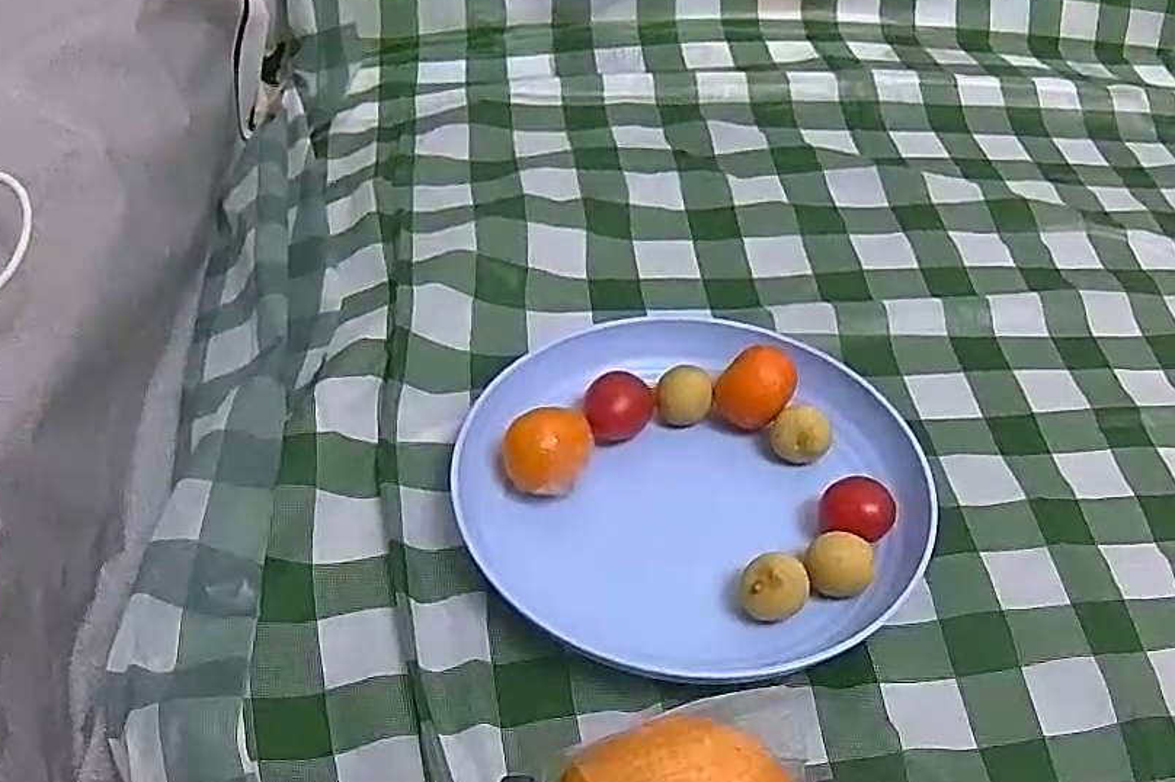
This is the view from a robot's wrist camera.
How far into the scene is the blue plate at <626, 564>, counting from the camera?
Approximately 42.8 cm.
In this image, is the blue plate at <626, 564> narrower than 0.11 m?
Nope
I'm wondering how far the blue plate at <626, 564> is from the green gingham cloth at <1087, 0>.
roughly 62.5 cm
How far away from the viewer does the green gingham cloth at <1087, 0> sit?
72.8 cm from the camera.
